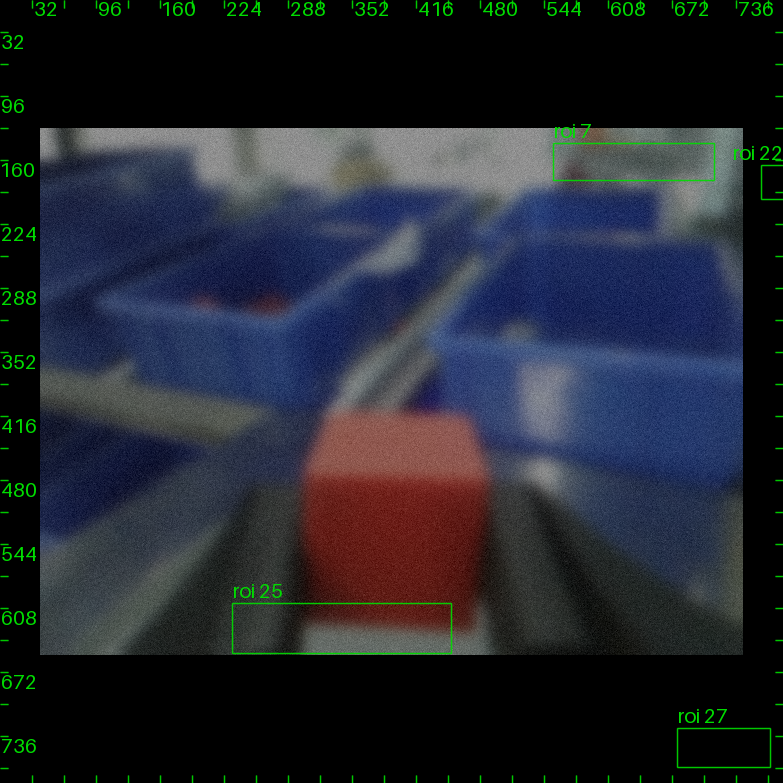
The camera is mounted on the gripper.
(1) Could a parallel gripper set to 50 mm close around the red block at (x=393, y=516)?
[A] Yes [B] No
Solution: [A] Yes
